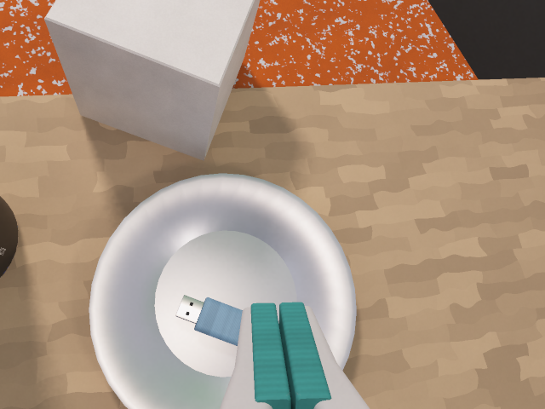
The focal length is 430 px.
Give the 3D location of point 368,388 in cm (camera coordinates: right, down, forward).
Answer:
(5.6, 10.7, 25.2)

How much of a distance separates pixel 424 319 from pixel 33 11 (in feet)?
1.051

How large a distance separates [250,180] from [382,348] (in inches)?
5.06

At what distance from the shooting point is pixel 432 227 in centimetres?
29.4

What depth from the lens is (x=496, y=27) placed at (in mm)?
593

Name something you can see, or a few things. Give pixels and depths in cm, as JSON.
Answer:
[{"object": "USB stick", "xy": [212, 318], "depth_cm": 22.9}, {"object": "plate", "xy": [220, 262], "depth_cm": 24.9}, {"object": "box", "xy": [153, 64], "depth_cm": 18.9}]

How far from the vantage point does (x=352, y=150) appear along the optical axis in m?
0.297

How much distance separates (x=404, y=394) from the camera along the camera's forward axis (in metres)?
0.256

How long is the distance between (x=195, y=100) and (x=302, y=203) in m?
0.091

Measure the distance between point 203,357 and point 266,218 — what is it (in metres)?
0.085

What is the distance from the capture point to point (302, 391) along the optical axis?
0.299 feet

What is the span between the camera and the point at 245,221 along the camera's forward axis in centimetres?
25.6

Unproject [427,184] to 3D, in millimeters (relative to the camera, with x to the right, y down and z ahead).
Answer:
(108, -14, 303)

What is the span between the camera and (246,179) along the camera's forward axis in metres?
0.256

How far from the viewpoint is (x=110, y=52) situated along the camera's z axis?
0.623 ft
